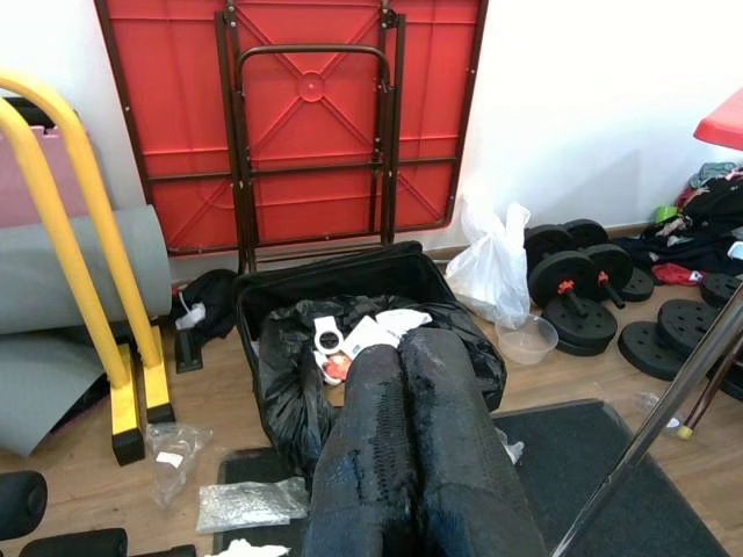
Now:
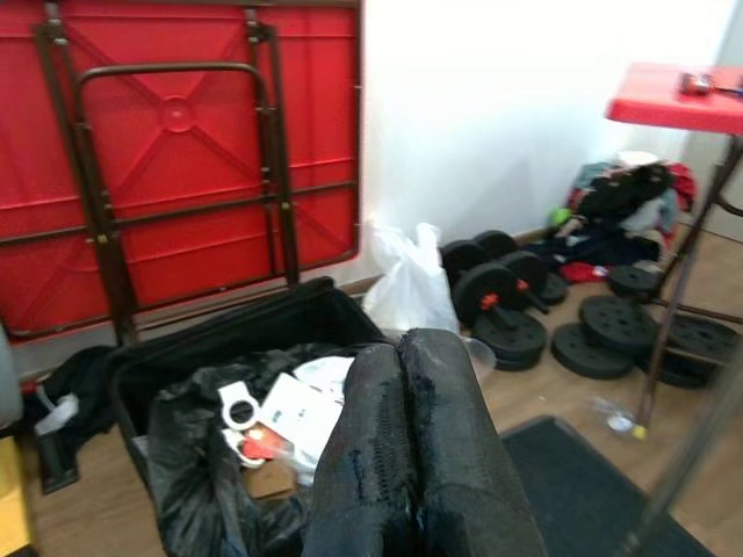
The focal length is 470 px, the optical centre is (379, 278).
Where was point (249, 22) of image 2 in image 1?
[383, 10]
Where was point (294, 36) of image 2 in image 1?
[421, 22]
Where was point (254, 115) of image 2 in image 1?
[375, 91]
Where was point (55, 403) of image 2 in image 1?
[190, 307]
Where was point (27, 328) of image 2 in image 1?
[177, 247]
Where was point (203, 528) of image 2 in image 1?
[292, 415]
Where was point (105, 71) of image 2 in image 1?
[262, 49]
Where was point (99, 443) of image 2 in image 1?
[217, 344]
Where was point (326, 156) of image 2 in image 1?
[433, 132]
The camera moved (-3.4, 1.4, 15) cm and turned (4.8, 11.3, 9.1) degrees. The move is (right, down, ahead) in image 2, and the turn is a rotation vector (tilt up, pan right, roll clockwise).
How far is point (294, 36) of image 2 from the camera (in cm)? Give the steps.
Same point in image 1: (421, 22)
Lens distortion: small
Corrected for the turn = (421, 22) rotated by (-4.8, -11.3, -9.1) degrees = (292, 73)
Parallax in y = 73 - 36 = 37 px
Pixels from centre = 73 - 278 = -205 px
Depth = (focal length * move down - pixels from centre * move ahead) / parallax = (470 * 1.4 - (-205) * 15) / 37 = (658 - (-3075)) / 37 = 3733 / 37 = 100.9 cm
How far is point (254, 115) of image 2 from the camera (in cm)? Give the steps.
Same point in image 1: (375, 91)
Lens distortion: small
Corrected for the turn = (375, 91) rotated by (-4.8, -11.3, -9.1) degrees = (256, 141)
Parallax in y = 141 - 115 = 26 px
Pixels from centre = 141 - 278 = -137 px
Depth = (focal length * move down - pixels from centre * move ahead) / parallax = (470 * 1.4 - (-137) * 15) / 26 = (658 - (-2055)) / 26 = 2713 / 26 = 104.3 cm
